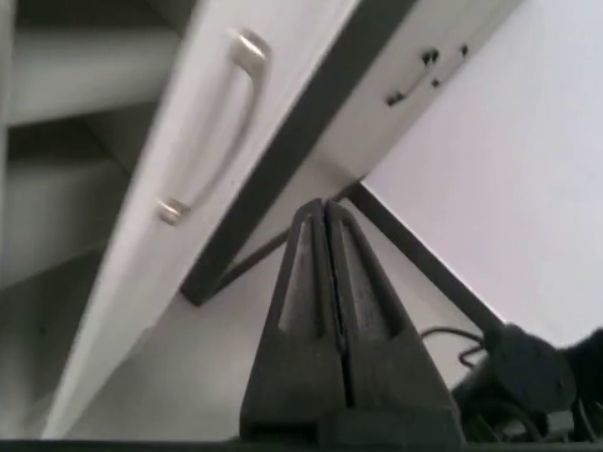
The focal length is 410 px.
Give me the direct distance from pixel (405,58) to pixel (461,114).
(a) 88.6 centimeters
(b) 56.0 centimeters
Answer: b
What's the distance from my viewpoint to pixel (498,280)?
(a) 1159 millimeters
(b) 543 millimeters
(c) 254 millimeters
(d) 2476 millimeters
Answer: a
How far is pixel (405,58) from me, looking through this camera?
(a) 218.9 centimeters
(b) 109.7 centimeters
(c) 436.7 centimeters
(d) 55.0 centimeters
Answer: d
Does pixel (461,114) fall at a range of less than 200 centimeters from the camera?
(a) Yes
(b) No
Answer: a
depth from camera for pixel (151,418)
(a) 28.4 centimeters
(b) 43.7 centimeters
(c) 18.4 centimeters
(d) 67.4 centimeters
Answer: d
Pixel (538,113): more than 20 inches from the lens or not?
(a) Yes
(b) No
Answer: a
